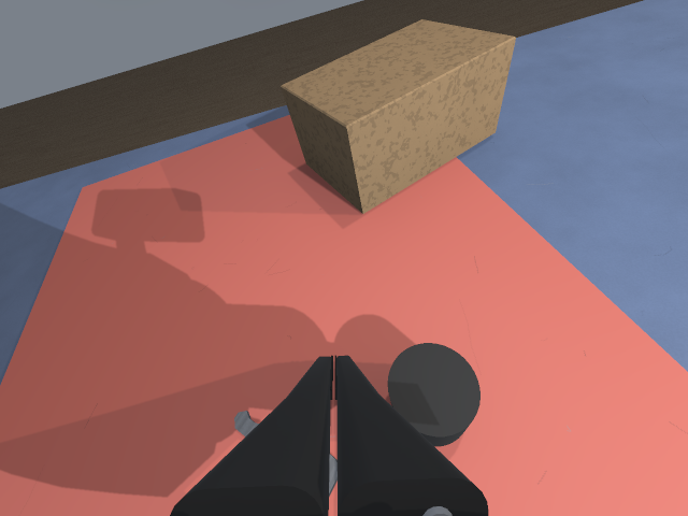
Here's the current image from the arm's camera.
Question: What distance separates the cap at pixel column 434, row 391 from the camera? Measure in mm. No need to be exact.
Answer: 105 millimeters

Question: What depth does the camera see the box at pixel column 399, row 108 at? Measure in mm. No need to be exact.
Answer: 164 millimeters

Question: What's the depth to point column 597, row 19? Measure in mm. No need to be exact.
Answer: 316 millimeters

